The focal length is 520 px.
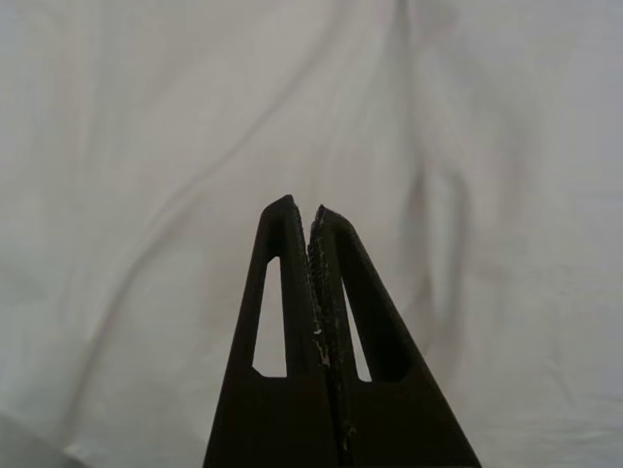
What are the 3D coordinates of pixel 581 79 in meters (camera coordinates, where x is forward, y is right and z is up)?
(0.276, 0.137, 0.078)

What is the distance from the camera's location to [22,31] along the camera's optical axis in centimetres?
30.7

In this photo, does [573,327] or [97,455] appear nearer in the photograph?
[573,327]

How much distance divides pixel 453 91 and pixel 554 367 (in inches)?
6.03

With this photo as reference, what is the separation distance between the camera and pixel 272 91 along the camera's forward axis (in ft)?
0.981

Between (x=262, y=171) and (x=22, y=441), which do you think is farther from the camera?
(x=22, y=441)

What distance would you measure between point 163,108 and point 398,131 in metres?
0.133

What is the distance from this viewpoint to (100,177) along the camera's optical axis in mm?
279

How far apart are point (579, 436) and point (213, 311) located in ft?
0.659

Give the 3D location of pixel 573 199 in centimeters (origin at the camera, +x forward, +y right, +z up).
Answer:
(26.8, 13.0, 1.7)

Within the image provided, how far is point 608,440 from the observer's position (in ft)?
0.905

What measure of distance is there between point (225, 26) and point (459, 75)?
0.139m

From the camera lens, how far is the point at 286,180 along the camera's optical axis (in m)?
0.288

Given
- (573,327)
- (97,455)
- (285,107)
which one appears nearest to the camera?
(573,327)

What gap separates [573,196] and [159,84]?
229 mm

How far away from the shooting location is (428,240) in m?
0.285

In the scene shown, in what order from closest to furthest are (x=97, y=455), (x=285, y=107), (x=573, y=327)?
(x=573, y=327), (x=285, y=107), (x=97, y=455)

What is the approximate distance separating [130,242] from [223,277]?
5.4 centimetres

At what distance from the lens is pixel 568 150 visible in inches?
10.68

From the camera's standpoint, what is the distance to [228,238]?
281 mm

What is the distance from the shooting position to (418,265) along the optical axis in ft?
0.940

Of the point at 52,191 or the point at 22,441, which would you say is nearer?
the point at 52,191

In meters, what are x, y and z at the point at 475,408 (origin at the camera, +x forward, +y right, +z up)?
(0.268, 0.083, -0.088)
